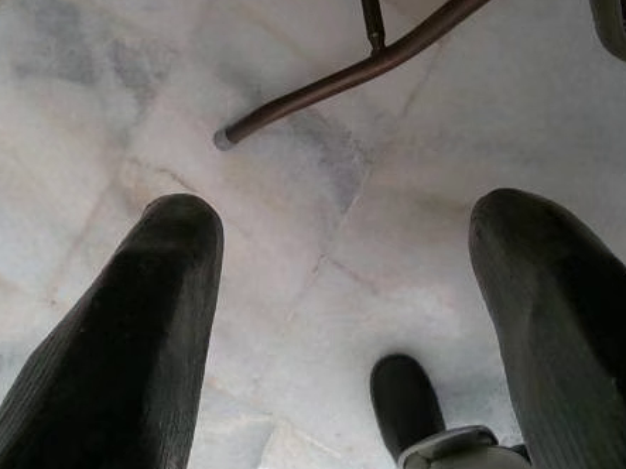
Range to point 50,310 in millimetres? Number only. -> 708
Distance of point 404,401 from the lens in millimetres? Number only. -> 618
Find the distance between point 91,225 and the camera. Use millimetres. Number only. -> 714
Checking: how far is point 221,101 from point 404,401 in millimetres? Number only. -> 416
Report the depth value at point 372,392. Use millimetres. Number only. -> 665
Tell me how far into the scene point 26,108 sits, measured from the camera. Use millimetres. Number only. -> 737
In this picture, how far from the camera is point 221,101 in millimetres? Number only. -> 719
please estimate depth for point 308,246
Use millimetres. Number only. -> 692
